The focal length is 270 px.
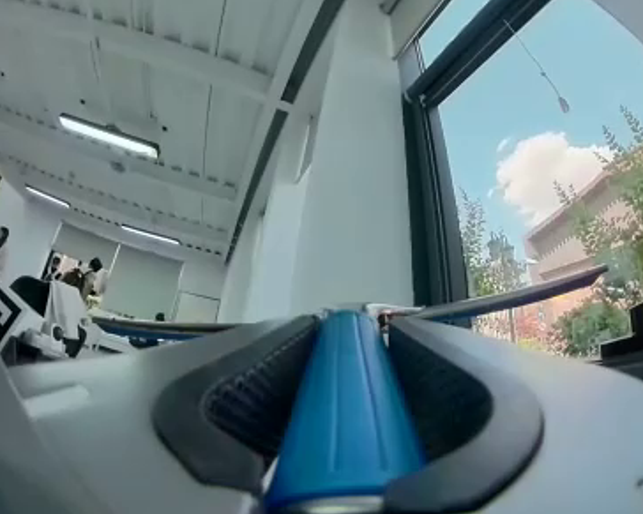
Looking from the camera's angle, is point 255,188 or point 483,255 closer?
point 483,255

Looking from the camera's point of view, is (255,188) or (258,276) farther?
(255,188)

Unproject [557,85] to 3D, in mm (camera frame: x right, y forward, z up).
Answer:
(519, 368, 348)

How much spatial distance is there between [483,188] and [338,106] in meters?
0.424

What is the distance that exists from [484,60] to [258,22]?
1.544 meters

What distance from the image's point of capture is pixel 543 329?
409 millimetres

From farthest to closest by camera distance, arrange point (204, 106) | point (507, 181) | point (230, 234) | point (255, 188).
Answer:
point (230, 234), point (255, 188), point (204, 106), point (507, 181)

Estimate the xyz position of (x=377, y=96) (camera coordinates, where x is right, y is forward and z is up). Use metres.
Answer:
(0.159, 0.674, 0.468)

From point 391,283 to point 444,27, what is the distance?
2.897ft

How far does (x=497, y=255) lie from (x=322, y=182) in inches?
16.37

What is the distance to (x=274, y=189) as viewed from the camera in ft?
4.847

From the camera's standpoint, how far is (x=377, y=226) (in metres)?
0.556

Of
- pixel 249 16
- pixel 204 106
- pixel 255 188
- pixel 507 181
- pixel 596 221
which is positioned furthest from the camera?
pixel 255 188

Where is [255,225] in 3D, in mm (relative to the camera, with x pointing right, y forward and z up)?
(-785, 3137, 357)

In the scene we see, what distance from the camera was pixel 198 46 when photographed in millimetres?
1503

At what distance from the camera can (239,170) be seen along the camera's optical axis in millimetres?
2966

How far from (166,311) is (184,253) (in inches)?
38.59

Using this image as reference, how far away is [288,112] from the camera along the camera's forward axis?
1797mm

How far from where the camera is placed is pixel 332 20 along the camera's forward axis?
1119 millimetres

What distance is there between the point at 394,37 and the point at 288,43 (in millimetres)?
796

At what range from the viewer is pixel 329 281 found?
48.7cm

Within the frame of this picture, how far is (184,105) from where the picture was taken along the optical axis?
6.746 feet
